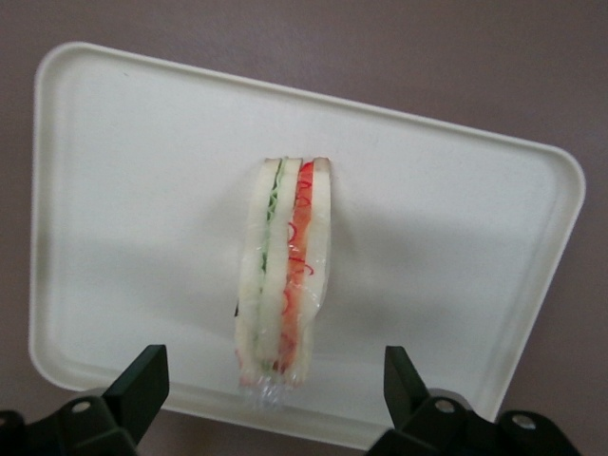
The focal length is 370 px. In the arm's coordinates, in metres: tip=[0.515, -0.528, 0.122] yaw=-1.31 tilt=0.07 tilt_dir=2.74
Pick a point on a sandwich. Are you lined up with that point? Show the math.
Sandwich: at (283, 290)
Where the gripper would land: (285, 322)
Gap right in the picture ≈ -0.001 m
Gap up in the picture ≈ 0.013 m
Picture right, in the arm's axes = (cos(yaw), sin(yaw)) = (cos(-1.31), sin(-1.31)) = (0.258, -0.966)
Picture up, in the arm's axes = (-sin(yaw), cos(yaw)) = (0.966, 0.258)
Move = gap right · picture right + gap up · picture up = -0.001 · (0.258, -0.966) + 0.013 · (0.966, 0.258) = (0.012, 0.004) m
New position = tip + move = (0.515, -0.528) + (0.012, 0.004) = (0.527, -0.524) m
Length of the move = √(0.012² + 0.004²) = 0.013 m
Lined up (within 0.02 m)? 0.013 < 0.02, so yes
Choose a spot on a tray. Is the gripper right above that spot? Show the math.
Tray: at (123, 171)
Where the gripper would land: (285, 322)
Gap right in the picture ≈ -0.124 m
Gap up in the picture ≈ 0.074 m
Picture right, in the arm's axes = (cos(yaw), sin(yaw)) = (cos(-1.31), sin(-1.31)) = (0.258, -0.966)
Picture up, in the arm's axes = (-sin(yaw), cos(yaw)) = (0.966, 0.258)
Move = gap right · picture right + gap up · picture up = -0.124 · (0.258, -0.966) + 0.074 · (0.966, 0.258) = (0.039, 0.139) m
New position = tip + move = (0.515, -0.528) + (0.039, 0.139) = (0.554, -0.389) m
Length of the move = √(0.039² + 0.139²) = 0.144 m
Lined up (within 0.02 m)? 0.144 ≥ 0.02, so no
